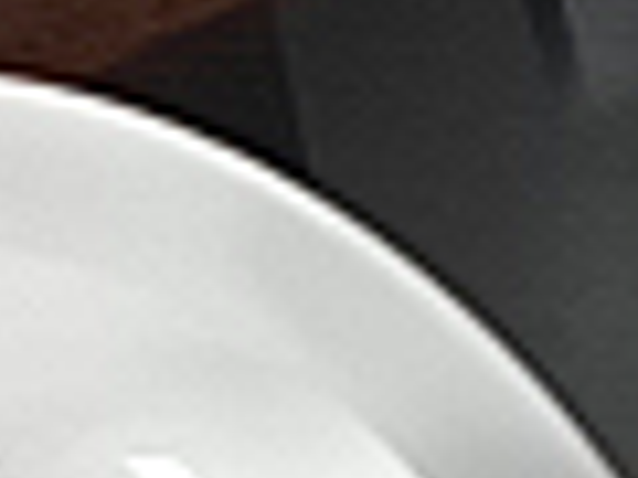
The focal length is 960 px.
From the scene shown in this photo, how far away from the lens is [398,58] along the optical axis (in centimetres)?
46.5

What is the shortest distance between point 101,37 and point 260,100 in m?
0.198

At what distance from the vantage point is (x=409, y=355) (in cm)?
11.3

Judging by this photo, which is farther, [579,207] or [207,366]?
[579,207]

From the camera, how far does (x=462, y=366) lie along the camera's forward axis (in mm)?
110

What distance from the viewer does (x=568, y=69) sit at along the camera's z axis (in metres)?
0.424

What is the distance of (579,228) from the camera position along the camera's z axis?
0.405m

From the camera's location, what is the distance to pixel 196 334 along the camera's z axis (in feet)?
0.478

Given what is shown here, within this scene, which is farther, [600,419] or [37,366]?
[600,419]

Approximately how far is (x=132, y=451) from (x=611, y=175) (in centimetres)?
29.9

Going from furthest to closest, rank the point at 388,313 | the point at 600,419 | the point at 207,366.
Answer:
the point at 600,419 → the point at 207,366 → the point at 388,313

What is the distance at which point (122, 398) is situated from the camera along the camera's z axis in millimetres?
154

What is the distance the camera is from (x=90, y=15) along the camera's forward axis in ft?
2.430

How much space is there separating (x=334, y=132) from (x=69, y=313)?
1.085 feet

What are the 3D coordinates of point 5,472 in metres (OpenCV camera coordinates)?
(-0.050, 0.038, 0.159)

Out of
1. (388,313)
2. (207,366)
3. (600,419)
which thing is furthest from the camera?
(600,419)

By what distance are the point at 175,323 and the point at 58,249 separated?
2.1 centimetres

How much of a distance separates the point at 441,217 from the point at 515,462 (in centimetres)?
33.0

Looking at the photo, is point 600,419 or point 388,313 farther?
point 600,419

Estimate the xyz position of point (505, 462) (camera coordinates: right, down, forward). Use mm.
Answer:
(22, 26, 110)

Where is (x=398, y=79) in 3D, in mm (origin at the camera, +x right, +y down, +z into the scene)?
(39, -75, 462)

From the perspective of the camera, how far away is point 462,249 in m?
0.428
